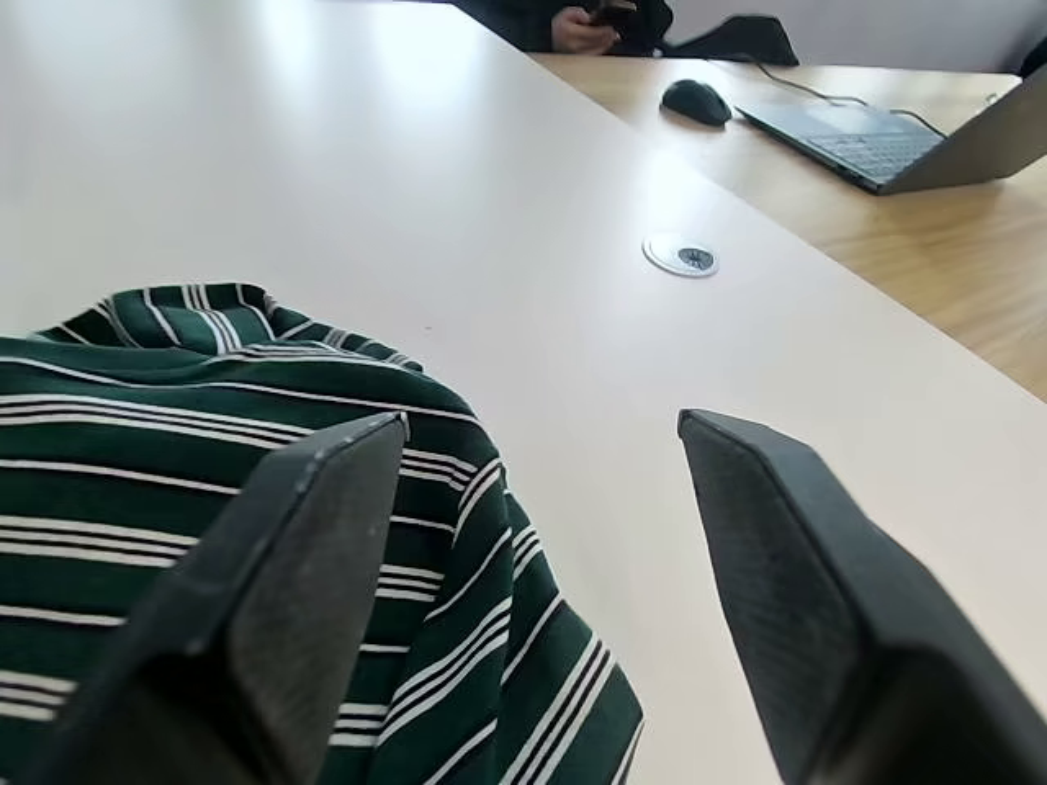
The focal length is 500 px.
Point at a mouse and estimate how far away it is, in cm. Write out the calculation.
Pixel: (694, 103)
Endpoints: (667, 88), (731, 117)
Size in the image = sqrt((731 - 667)^2 + (117 - 88)^2) = 70 px
Actual size ≈ 8.8 cm
Depth = focal length * actual size / size in the image = 500 * 8.8 / 70 = 62.9 cm
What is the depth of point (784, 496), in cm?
6.5
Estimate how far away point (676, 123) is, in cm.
60.6
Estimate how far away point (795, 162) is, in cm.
57.1
